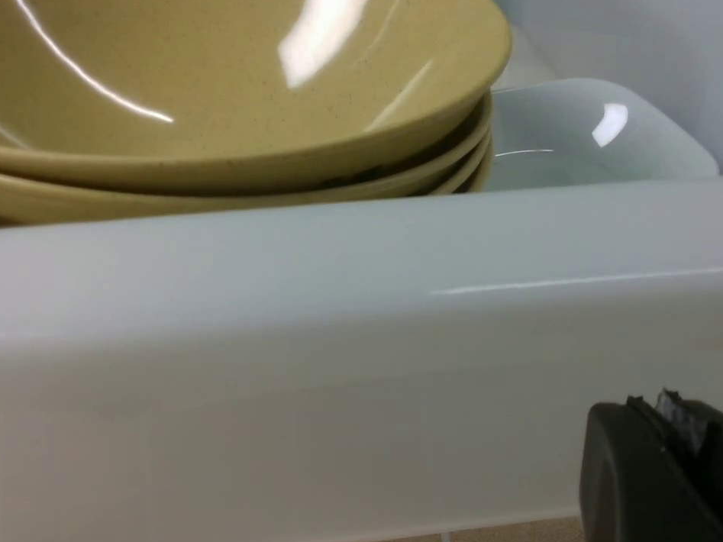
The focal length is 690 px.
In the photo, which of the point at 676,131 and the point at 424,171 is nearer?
the point at 424,171

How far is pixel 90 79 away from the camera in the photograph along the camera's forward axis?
319mm

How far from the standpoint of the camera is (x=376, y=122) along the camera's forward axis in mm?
306

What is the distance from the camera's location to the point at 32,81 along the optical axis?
295 mm

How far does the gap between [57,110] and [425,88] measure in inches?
6.16

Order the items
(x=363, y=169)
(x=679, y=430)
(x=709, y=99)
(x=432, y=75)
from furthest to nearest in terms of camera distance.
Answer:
(x=709, y=99) > (x=432, y=75) > (x=363, y=169) > (x=679, y=430)

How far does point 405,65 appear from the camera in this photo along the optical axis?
0.999 feet

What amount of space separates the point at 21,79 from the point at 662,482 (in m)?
0.290

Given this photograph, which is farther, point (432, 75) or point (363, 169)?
point (432, 75)

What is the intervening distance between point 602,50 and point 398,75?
0.215m

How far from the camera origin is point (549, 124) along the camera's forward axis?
37.5 centimetres

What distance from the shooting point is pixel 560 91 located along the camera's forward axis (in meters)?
0.375

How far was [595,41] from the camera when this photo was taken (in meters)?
0.463

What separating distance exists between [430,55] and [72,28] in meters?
0.159

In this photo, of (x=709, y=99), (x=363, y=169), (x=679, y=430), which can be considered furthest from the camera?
(x=709, y=99)

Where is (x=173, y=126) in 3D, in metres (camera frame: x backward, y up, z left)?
(-0.330, 0.068, 0.088)

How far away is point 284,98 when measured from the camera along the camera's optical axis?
0.332 metres

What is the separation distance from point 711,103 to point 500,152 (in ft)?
0.356

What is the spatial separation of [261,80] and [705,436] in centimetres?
28.3

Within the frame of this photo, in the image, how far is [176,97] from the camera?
0.333 meters

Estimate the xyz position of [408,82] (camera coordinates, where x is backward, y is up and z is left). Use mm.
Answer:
(-299, 82, -21)

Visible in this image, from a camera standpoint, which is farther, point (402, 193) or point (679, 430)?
point (402, 193)

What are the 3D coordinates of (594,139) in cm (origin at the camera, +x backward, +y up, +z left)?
(-36.8, 7.1, -12.5)
